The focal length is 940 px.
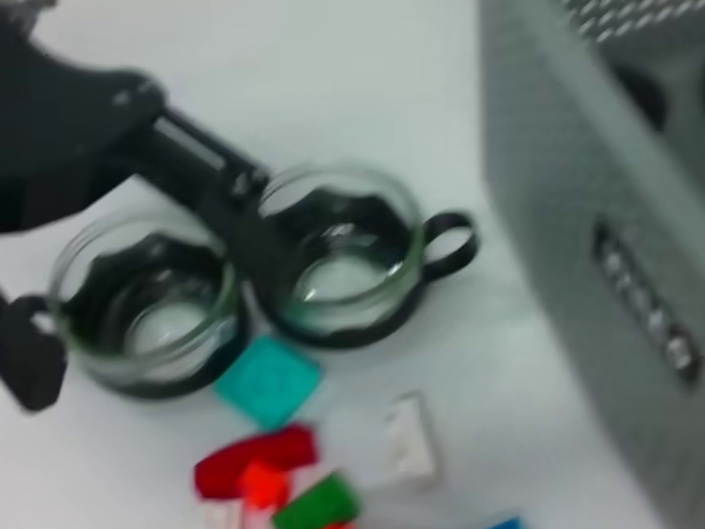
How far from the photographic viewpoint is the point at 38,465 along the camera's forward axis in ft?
1.234

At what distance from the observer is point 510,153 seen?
0.362 meters

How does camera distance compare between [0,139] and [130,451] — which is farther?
[130,451]

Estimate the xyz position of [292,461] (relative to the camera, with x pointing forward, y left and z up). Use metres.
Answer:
(0.357, 0.023, -0.074)

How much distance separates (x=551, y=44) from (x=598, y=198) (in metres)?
0.050

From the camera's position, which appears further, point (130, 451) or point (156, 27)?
point (156, 27)

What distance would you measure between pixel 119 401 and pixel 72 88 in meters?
0.167

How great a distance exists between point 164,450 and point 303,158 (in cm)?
15.8

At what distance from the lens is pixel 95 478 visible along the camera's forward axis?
37.1 centimetres

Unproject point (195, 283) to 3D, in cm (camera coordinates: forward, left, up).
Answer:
(40.4, 6.7, -0.8)

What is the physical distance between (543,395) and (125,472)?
6.55 inches

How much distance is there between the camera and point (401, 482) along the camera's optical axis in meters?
0.357

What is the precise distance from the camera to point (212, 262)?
395mm

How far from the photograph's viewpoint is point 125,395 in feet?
1.255

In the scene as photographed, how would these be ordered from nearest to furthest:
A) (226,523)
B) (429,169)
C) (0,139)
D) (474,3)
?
(0,139) → (226,523) → (429,169) → (474,3)

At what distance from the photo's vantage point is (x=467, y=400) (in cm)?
37.4

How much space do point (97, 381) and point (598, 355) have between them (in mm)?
193

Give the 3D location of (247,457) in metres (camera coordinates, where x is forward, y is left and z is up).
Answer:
(0.356, 0.040, -0.073)

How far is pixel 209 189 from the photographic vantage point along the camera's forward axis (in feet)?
0.925

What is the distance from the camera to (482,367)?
38.2 centimetres

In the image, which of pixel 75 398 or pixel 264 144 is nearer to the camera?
pixel 75 398

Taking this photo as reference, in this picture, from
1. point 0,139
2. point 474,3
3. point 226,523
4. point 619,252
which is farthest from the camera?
point 474,3

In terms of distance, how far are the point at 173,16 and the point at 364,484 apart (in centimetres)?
29.7
